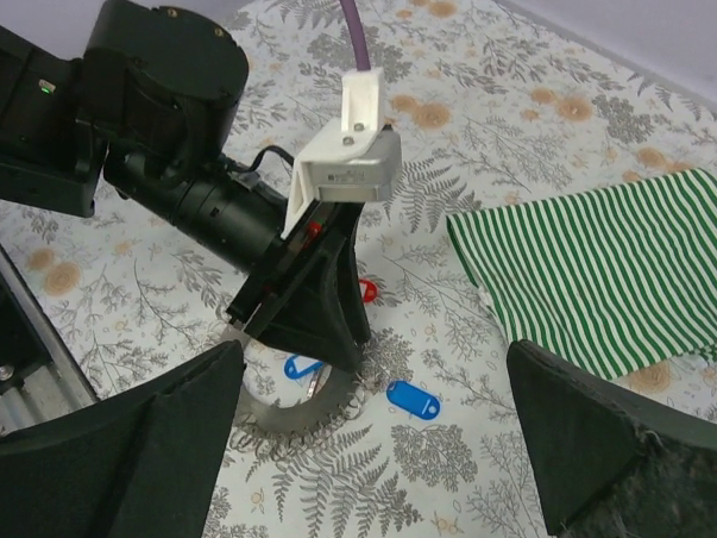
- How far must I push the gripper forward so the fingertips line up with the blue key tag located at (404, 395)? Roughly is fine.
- ~4 in
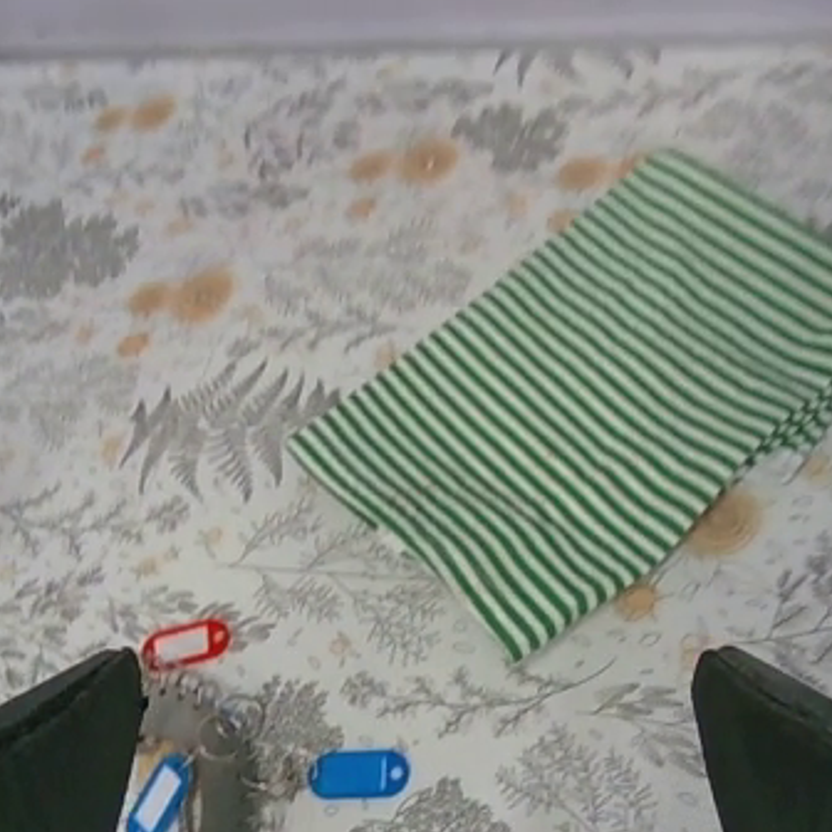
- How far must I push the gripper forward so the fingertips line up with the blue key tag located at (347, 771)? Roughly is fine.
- ~5 in
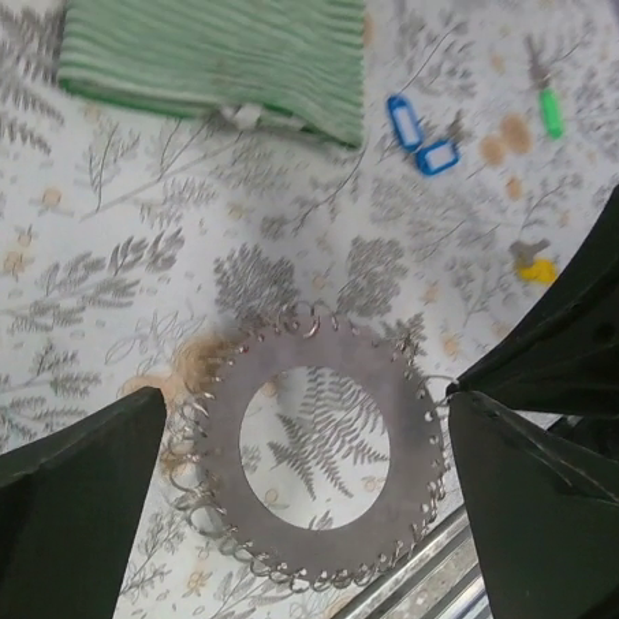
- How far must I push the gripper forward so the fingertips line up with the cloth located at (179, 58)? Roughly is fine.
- ~10 in
